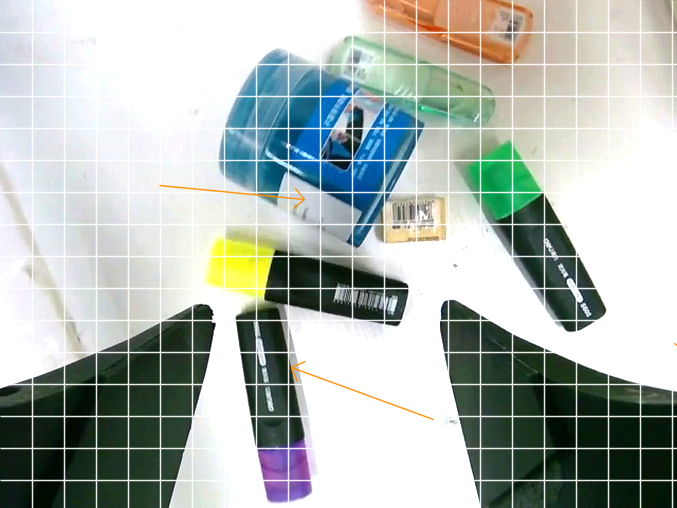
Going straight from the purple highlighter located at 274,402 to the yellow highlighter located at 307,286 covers 65 mm.
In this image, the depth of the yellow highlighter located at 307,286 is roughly 215 mm.
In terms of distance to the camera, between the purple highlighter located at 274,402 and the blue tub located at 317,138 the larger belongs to the purple highlighter.
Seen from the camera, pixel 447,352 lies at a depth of 139 mm.
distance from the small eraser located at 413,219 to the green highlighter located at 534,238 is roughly 62 mm
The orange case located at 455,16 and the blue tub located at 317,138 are 107 mm apart.
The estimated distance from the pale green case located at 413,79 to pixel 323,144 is 77 mm.
